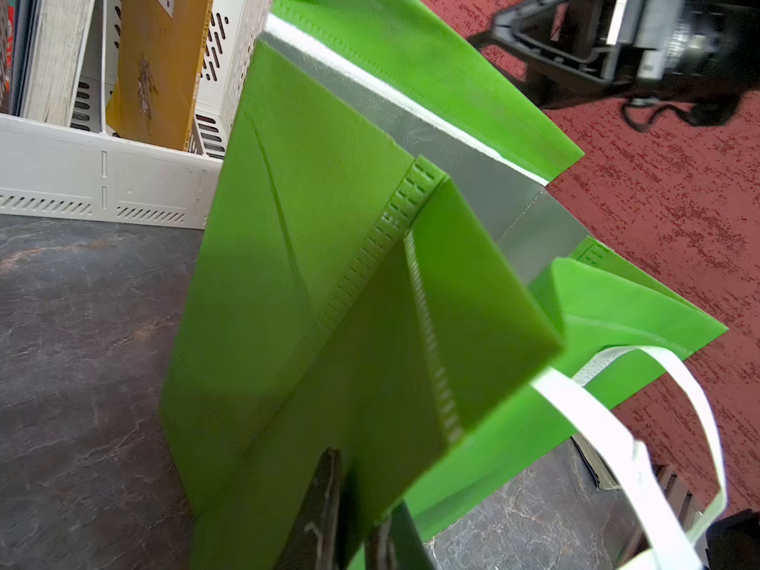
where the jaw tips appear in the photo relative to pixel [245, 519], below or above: above
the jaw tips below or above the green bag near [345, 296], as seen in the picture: below
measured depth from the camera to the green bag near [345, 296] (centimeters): 11
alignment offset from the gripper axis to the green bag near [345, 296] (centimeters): left: 0, then up: 3
